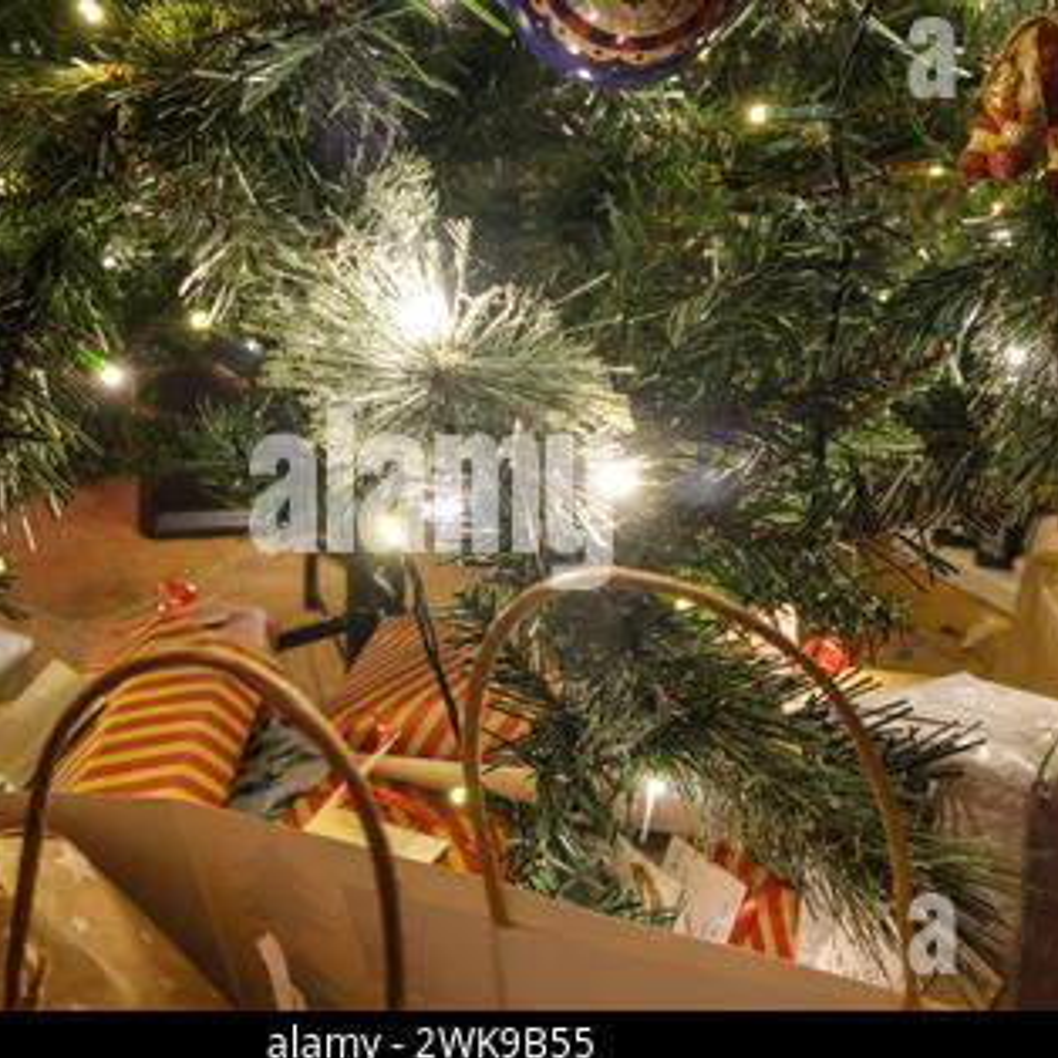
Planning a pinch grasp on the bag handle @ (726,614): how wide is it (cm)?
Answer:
11.7 cm.
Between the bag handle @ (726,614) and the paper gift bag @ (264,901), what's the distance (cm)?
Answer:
16.3 cm.
